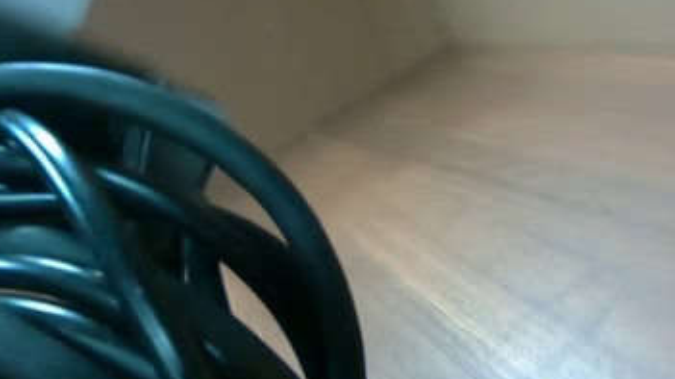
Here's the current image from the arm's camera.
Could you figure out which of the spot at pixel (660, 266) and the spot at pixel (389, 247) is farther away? spot at pixel (389, 247)
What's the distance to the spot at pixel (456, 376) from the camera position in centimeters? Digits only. 40.2
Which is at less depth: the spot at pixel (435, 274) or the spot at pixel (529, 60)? spot at pixel (435, 274)
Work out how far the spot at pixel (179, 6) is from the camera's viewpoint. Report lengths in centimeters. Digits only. 88.9
